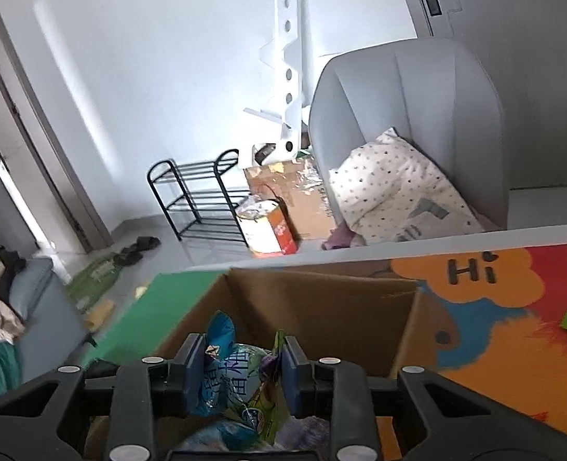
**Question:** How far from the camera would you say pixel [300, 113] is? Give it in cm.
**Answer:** 181.8 cm from the camera.

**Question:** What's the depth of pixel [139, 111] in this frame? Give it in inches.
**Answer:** It's roughly 90.3 in from the lens.

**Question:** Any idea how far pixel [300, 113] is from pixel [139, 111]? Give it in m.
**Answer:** About 1.129 m.

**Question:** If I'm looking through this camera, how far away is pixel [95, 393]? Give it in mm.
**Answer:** Around 80 mm.

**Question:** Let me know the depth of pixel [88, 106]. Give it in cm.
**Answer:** About 240.9 cm from the camera.

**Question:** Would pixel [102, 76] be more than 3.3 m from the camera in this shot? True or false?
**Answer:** false

